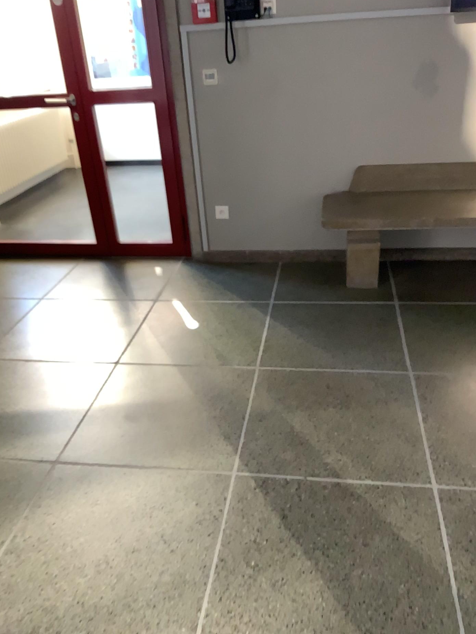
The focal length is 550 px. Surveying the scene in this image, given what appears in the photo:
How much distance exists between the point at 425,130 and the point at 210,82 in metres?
1.28

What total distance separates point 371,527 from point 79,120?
2.99 metres

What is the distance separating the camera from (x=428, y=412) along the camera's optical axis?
2222 millimetres

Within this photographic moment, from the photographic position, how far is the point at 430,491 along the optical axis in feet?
6.09

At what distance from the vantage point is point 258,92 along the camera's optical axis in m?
3.22

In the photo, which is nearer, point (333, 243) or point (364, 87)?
point (364, 87)

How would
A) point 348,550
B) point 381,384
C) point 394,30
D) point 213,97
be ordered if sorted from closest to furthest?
point 348,550 < point 381,384 < point 394,30 < point 213,97

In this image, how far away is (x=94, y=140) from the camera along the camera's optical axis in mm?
3604

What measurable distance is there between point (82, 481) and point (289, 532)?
78 centimetres

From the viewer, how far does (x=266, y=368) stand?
256 cm

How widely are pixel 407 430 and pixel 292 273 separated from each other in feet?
5.09

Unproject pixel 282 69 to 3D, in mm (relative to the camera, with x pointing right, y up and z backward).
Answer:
(251, 1413, -3140)

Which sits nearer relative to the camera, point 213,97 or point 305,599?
point 305,599

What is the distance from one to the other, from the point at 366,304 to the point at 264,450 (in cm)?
128

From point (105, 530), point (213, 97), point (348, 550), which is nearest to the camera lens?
point (348, 550)

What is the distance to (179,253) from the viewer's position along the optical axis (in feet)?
12.5

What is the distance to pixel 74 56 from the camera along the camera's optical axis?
3.35m

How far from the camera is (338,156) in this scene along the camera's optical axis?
3323 mm

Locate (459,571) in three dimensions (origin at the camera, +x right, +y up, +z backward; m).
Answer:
(0.64, -0.74, -1.59)

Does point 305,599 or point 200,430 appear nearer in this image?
point 305,599

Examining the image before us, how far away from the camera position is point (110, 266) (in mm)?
3818

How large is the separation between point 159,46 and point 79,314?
163 centimetres

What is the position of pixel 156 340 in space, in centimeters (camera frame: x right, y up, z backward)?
(-42, -12, -285)
